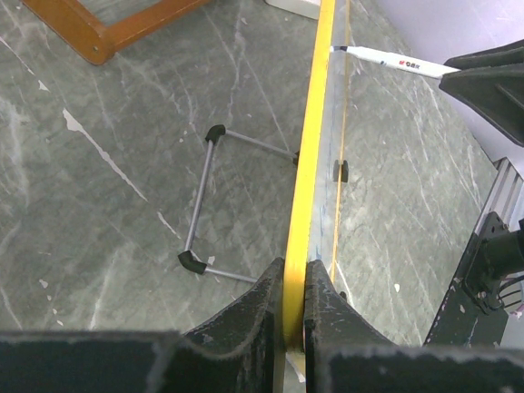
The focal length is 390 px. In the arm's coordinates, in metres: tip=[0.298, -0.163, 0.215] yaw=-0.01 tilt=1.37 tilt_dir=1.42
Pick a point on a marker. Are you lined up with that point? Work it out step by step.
Marker: at (401, 63)
Going straight down, the gripper lands at: (153, 335)
Error right in the image ≈ 0.087 m
Error up in the image ≈ 0.170 m
Image right, in the arm's axes = (cos(yaw), sin(yaw)) = (cos(-0.01), sin(-0.01)) = (1.000, -0.010)
Image up, in the arm's axes = (-sin(yaw), cos(yaw)) = (0.010, 1.000)
Move = error right * image right + error up * image up = 0.087 * (1.000, -0.010) + 0.170 * (0.010, 1.000) = (0.089, 0.169) m
Target = tip + move = (0.298, -0.163) + (0.089, 0.169) = (0.387, 0.006) m
Distance to move = sqrt(0.089^2 + 0.169^2) = 0.191 m
Lined up (within 0.02 m)? 0.191 >= 0.02, so no
